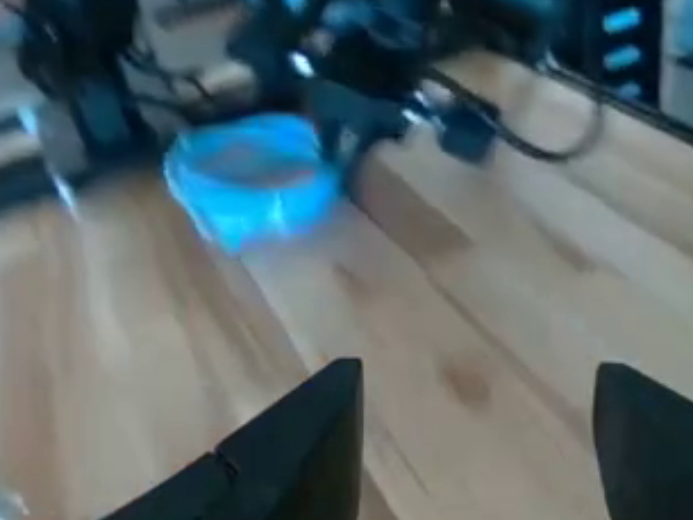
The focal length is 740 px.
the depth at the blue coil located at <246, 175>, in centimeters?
57.4cm
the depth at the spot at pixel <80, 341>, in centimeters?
48.7cm
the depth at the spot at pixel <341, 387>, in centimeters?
9.5cm
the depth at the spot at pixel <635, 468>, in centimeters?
8.6cm
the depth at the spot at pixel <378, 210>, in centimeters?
54.6cm
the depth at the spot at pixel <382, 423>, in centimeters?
36.8cm
